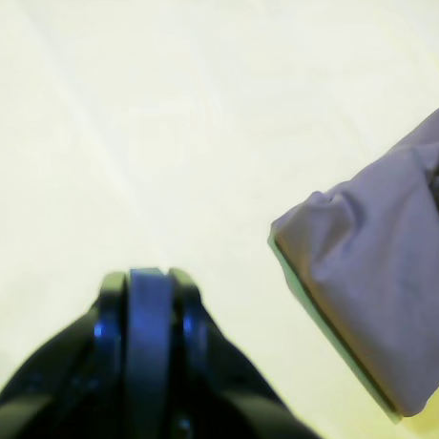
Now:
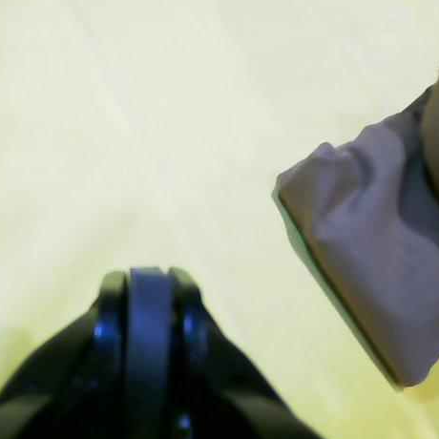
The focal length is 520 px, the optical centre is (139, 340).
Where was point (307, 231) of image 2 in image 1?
[304, 274]
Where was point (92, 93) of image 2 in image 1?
[96, 159]
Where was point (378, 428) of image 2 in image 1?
out of view
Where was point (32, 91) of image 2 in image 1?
[42, 162]
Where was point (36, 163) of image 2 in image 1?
[48, 230]
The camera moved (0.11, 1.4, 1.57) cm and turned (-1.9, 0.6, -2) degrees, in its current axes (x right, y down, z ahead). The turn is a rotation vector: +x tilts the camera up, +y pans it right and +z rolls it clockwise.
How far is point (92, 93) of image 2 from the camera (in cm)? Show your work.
Same point in image 1: (96, 159)
Lens distortion: small
With the camera's turn undone = (96, 159) rotated by (1.9, -0.6, 2) degrees = (97, 138)
Shift in y = 138 - 93 = 45 px
Pixels from centre = 138 - 340 = -202 px
Depth = (focal length * move down - pixels from centre * move ahead) / shift = (520 * 1.4 - (-202) * 1.57) / 45 = (728 - (-317.14)) / 45 = 1045.14 / 45 = 23.2 cm
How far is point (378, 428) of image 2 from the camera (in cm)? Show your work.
Same point in image 1: out of view, so can't triangulate
Depth ~ 24.6 cm
